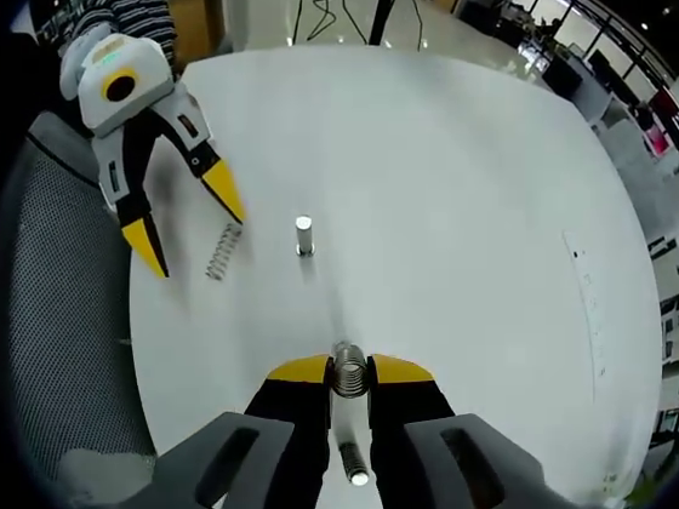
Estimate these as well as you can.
the spring at (349,377) depth: 4.3 in
the point at (360,125) depth: 11.7 in
the point at (386,371) depth: 3.6 in
the point at (256,171) depth: 10.2 in
the point at (260,116) depth: 11.4 in
the point at (169,412) depth: 6.5 in
